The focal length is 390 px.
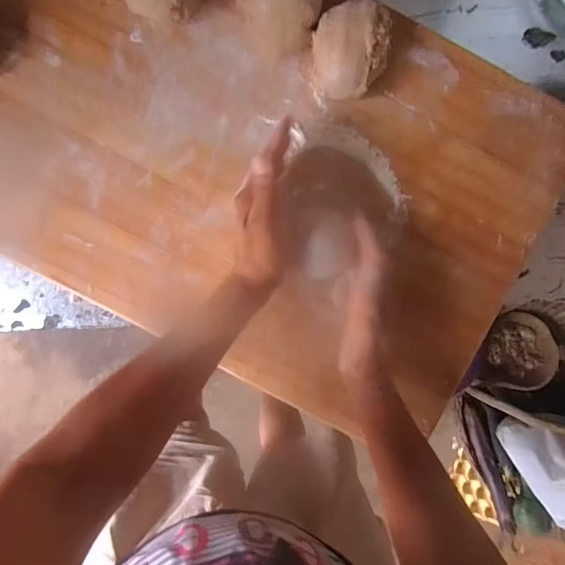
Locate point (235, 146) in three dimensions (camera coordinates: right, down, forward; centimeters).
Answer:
(-4.8, -13.9, 39.5)

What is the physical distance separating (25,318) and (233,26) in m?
0.38

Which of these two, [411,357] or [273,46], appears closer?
[273,46]

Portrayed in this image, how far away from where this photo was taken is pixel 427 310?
419mm

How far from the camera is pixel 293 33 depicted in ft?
1.18

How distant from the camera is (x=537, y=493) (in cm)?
105.9

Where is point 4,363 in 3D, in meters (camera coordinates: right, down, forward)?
(-0.864, 0.249, 1.224)

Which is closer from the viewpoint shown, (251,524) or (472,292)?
(251,524)

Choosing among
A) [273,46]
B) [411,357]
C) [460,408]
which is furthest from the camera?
[460,408]

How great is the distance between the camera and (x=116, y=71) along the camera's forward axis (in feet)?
1.25

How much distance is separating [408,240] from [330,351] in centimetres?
14.0

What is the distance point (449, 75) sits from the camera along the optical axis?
39.0 centimetres

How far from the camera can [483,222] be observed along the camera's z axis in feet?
1.35

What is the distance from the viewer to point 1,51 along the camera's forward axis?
1.228ft

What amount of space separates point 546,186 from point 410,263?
16.1 centimetres

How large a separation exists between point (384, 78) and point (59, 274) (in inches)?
15.32

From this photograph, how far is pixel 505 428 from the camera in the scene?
1106 mm

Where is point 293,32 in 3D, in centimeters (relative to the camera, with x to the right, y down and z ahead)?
(1.0, -23.6, 35.8)

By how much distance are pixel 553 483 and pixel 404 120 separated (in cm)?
104.2

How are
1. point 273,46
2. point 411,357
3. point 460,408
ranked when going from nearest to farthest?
point 273,46 < point 411,357 < point 460,408

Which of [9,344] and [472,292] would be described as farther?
[9,344]

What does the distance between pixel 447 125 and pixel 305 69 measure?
0.505 feet

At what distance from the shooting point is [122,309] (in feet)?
1.36
